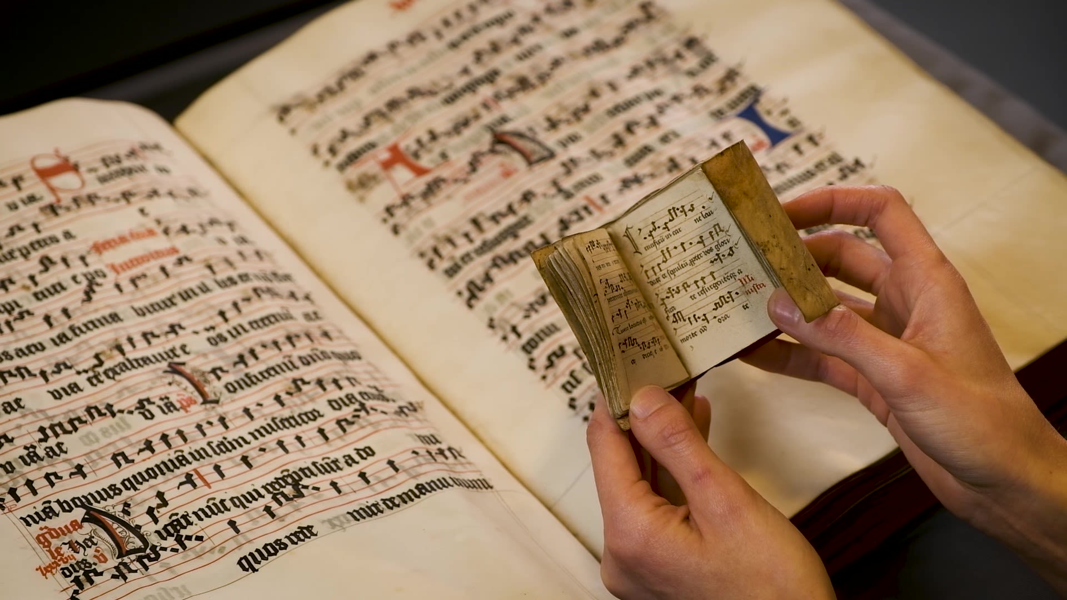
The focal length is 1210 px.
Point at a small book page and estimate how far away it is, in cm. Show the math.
Location: (696, 272)
Edge pixels: (659, 193), (736, 351)
Span in the image = √((736 - 659)² + (351 - 193)²) = 176 px
Physical span ≈ 6.6 cm
Distance = focal length · physical span / span in the image = 1210 · 6.6 / 176 = 45.4 cm
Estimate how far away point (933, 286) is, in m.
0.460
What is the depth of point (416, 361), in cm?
58.3
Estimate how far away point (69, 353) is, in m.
0.520
